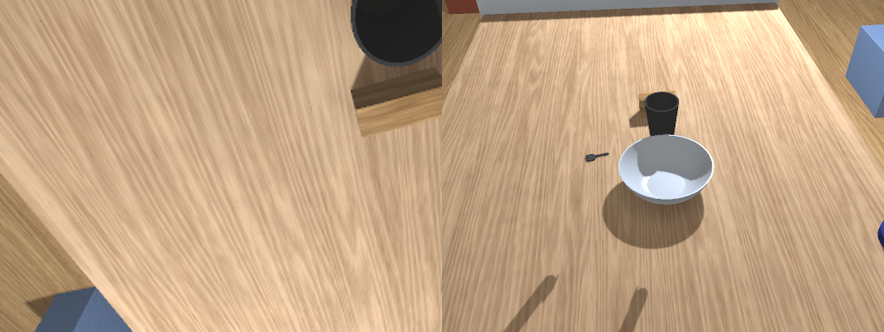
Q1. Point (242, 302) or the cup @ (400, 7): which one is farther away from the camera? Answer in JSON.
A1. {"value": "point (242, 302)"}

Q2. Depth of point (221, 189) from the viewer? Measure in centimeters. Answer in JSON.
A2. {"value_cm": 51.0}

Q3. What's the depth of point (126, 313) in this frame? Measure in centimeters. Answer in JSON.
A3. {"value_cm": 66.2}

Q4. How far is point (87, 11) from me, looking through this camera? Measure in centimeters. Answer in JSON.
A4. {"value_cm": 42.9}

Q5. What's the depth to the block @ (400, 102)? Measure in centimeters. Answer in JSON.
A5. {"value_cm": 36.6}

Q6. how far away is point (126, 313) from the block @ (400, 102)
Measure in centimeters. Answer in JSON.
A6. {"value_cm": 51.8}

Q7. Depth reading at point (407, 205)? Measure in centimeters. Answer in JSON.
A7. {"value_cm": 47.9}

